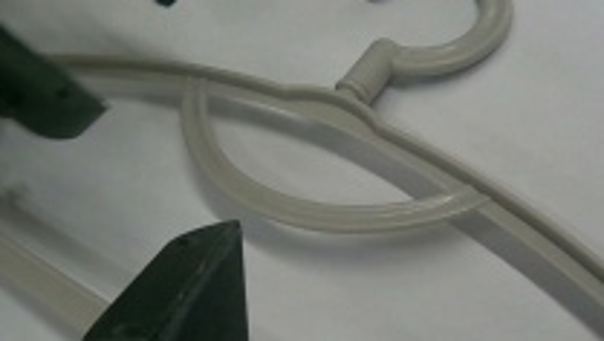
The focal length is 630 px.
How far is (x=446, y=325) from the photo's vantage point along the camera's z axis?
177 mm

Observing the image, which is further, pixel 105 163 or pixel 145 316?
pixel 105 163

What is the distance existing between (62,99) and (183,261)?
4.46 inches

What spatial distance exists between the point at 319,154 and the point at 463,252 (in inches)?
2.53

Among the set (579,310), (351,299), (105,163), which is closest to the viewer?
(579,310)

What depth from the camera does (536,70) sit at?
21.5 centimetres

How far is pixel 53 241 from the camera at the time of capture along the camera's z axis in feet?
0.784

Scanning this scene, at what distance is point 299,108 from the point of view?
9.18 inches

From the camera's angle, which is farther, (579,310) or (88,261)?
(88,261)

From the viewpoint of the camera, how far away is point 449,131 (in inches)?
8.38

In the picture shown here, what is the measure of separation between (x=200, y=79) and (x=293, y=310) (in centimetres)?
10.9

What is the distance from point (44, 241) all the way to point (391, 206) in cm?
12.8

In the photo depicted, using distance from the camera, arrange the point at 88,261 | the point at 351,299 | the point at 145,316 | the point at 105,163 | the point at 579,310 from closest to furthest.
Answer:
the point at 145,316 < the point at 579,310 < the point at 351,299 < the point at 88,261 < the point at 105,163

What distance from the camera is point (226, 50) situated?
10.47 inches

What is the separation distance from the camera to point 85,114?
190mm

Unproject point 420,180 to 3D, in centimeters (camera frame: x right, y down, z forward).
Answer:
(4.0, 0.3, 20.6)

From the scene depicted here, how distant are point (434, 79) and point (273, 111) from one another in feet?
0.200

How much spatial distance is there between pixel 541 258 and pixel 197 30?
17.2cm

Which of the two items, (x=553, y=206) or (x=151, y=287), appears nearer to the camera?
(x=151, y=287)

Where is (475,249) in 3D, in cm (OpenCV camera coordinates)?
(5.3, 2.4, 18.7)

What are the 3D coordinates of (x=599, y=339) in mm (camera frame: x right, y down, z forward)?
(82, 46, 161)

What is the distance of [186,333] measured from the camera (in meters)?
0.075

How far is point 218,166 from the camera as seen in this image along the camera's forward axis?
0.231 m
